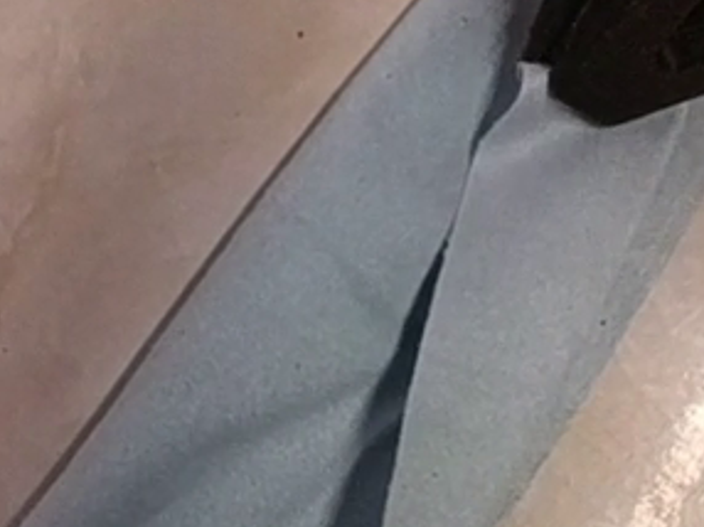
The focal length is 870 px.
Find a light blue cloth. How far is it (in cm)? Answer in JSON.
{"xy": [281, 496], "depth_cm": 11.7}
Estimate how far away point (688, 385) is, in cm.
12.3
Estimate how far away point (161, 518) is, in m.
0.114
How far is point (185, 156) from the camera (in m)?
0.133
